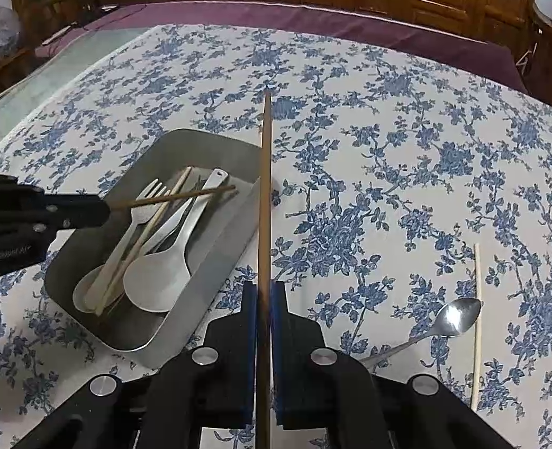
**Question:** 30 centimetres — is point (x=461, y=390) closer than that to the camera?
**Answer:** yes

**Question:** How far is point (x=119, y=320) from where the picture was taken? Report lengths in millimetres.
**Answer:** 250 millimetres

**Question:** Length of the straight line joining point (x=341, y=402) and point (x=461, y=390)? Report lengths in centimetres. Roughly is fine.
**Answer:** 21 centimetres

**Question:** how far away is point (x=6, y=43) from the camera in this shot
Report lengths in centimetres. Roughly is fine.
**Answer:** 109 centimetres

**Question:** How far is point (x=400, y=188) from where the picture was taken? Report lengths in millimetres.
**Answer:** 325 millimetres

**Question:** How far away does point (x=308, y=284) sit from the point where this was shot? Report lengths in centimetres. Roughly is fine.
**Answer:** 27 centimetres

